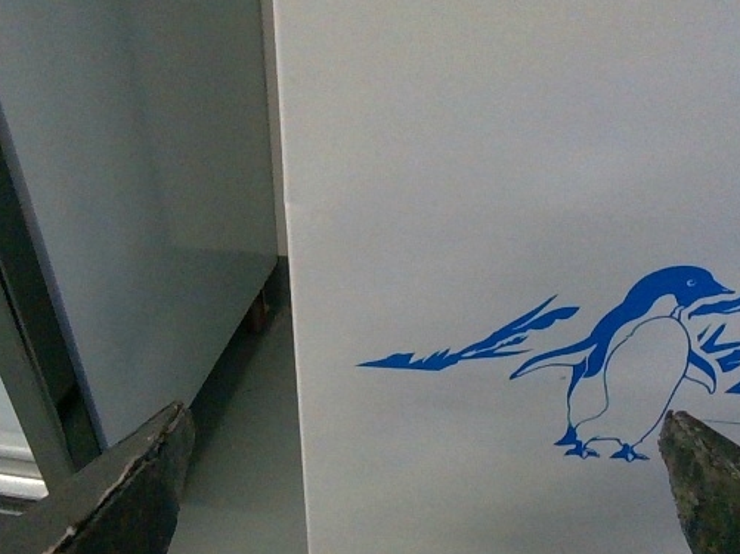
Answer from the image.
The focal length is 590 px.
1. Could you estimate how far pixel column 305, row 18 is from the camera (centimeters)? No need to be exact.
22 centimeters
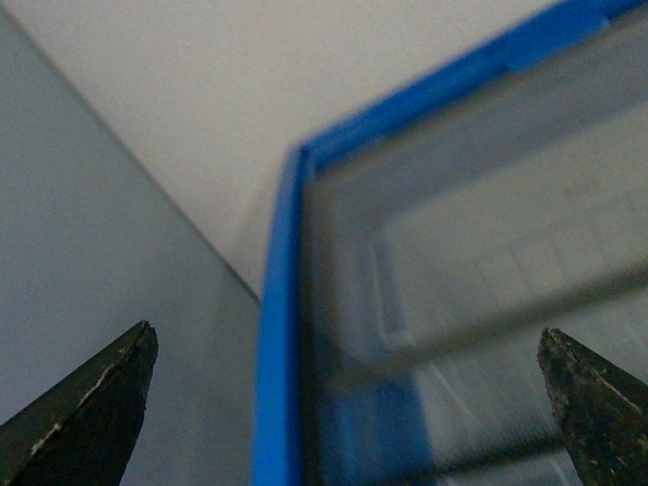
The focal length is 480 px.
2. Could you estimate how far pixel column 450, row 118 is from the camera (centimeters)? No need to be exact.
40 centimeters
